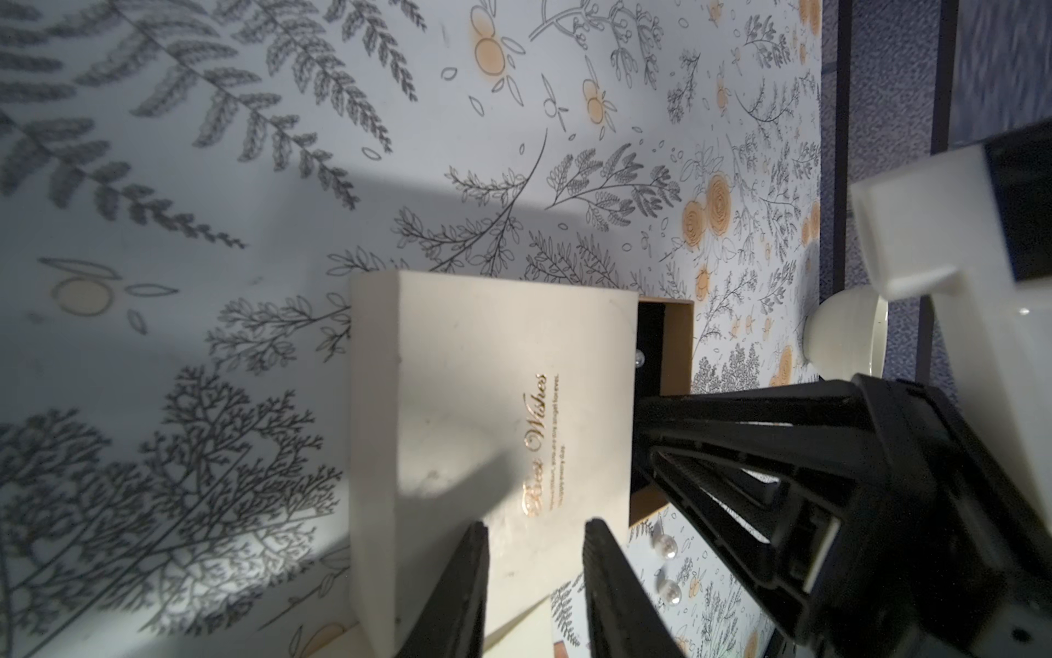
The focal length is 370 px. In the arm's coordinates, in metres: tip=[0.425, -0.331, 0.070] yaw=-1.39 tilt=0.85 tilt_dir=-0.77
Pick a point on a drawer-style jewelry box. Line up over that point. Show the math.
Drawer-style jewelry box: pixel (490, 426)
Going straight down, the gripper lands at: (507, 522)
Offset right in the picture ≈ -0.006 m
Offset up in the picture ≈ 0.027 m
Picture right, in the arm's axes = (cos(yaw), sin(yaw)) = (cos(-1.39), sin(-1.39)) = (0.180, -0.984)
Picture up, in the arm's axes = (-sin(yaw), cos(yaw)) = (0.984, 0.180)
Move = offset right × picture right + offset up × picture up = -0.006 × (0.180, -0.984) + 0.027 × (0.984, 0.180) = (0.025, 0.011) m
Target = tip + move = (0.425, -0.331) + (0.025, 0.011) = (0.450, -0.320) m
Length of the move = √(0.025² + 0.011²) = 0.027 m
Already lined up (within 0.02 m)? 0.027 ≥ 0.02, so no
